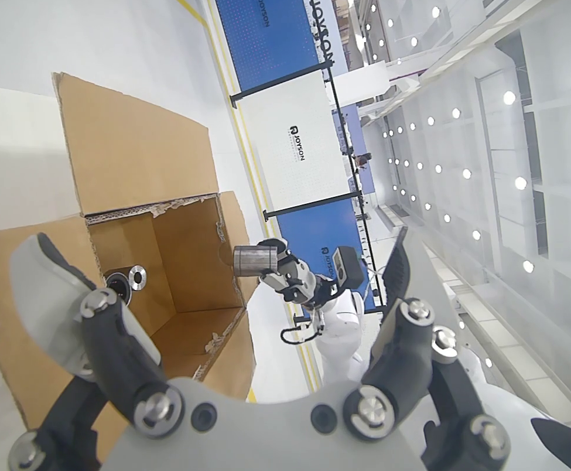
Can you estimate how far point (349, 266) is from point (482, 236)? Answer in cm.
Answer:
662.0cm
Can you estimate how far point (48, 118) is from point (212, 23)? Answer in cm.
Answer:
332.5cm
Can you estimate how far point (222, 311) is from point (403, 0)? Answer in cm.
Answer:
763.7cm
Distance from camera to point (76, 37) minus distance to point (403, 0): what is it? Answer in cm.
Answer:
-446.1cm
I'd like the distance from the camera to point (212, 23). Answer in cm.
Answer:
284.3cm
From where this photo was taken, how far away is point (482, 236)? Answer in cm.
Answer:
582.3cm
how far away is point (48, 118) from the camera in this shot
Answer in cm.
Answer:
35.7cm
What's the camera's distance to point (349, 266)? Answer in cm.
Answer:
45.9cm
